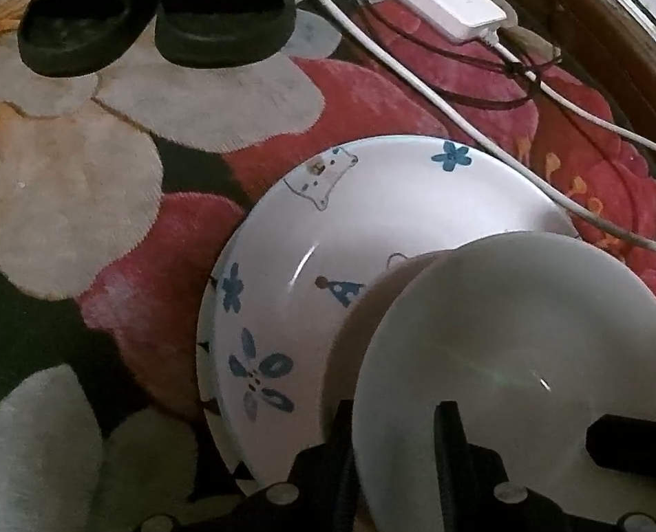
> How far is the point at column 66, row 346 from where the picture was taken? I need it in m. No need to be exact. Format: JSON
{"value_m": 0.17}
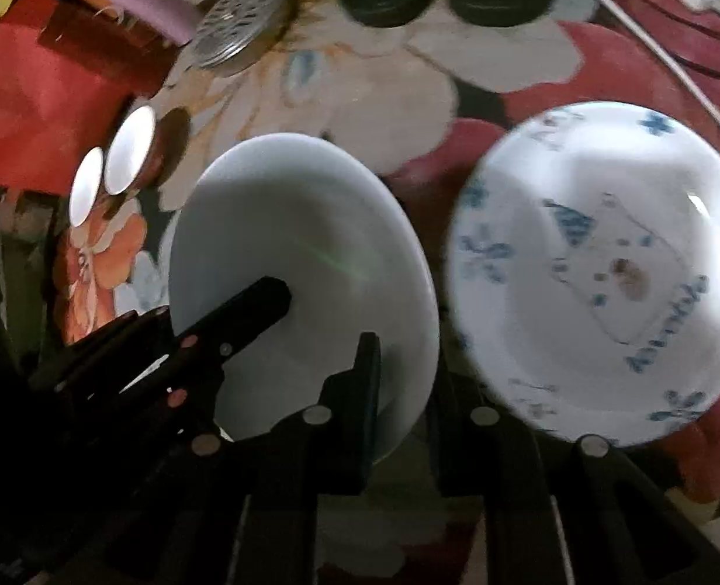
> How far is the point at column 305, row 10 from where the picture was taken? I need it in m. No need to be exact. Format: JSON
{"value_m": 0.30}
